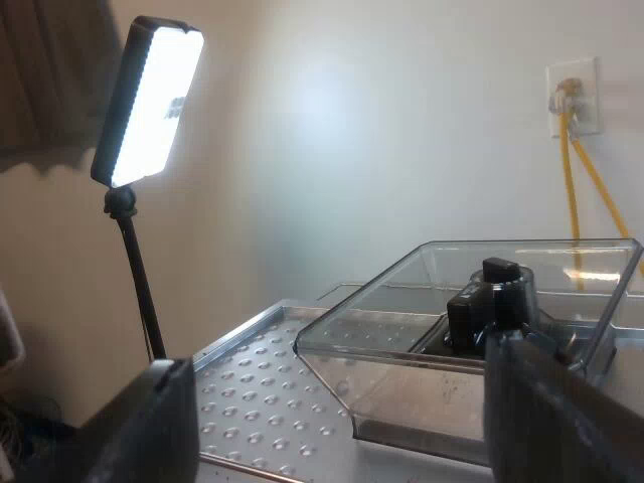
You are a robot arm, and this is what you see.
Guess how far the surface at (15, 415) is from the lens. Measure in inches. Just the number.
102.5
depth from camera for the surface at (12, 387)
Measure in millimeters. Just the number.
2555
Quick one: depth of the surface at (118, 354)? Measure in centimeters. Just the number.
207.5
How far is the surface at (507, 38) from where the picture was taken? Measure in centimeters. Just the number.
103.5
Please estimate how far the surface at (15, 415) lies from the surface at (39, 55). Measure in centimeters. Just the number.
157.9
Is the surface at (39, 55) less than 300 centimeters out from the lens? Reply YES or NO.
YES
